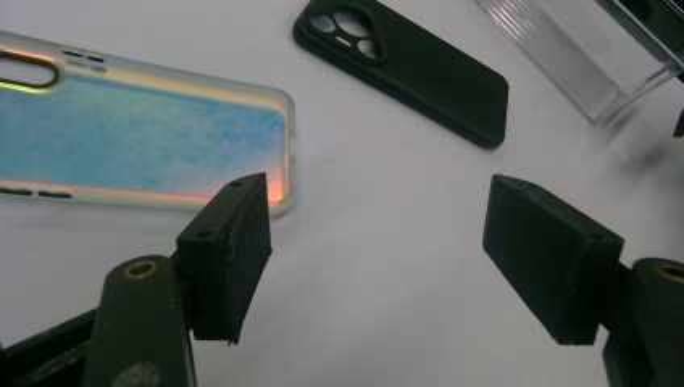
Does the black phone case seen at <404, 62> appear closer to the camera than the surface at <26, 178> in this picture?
No

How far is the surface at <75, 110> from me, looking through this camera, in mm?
162 millimeters

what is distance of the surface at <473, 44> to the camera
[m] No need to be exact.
0.30 meters

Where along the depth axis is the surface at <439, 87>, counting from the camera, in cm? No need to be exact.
25 centimeters

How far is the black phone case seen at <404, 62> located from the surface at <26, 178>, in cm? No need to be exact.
22 centimeters

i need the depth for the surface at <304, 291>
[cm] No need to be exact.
16 centimeters

